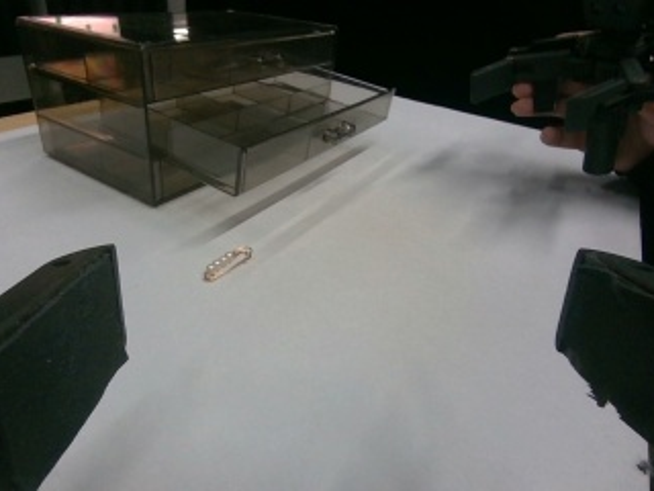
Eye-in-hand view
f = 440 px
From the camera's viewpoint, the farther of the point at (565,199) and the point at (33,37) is the point at (565,199).
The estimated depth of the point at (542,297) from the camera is 10.7 in.
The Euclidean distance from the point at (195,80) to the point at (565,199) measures 12.9 in.
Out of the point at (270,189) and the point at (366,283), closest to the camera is the point at (366,283).
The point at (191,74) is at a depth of 11.3 in.
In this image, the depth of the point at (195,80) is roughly 11.5 in.
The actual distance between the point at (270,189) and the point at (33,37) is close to 7.8 in.
